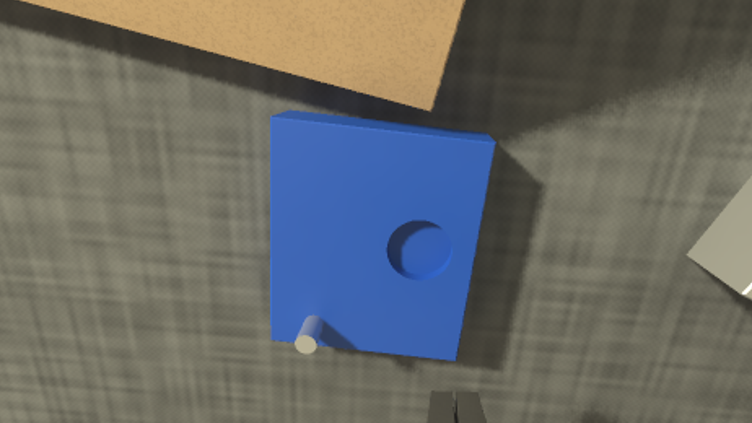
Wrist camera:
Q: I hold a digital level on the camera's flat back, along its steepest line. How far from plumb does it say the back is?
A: 71 deg
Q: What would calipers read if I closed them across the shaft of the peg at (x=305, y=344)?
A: 0.7 centimeters
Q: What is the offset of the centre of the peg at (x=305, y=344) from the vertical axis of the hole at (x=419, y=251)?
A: 4.6 centimeters
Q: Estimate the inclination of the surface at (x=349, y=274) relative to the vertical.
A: 90 deg
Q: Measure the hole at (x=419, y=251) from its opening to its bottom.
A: 0.4 centimeters
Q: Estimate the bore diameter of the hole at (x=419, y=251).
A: 2.1 centimeters
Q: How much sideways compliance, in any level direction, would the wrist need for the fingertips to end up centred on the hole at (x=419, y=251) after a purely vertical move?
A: 2.9 centimeters
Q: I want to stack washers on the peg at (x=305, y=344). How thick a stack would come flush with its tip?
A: 1.2 centimeters
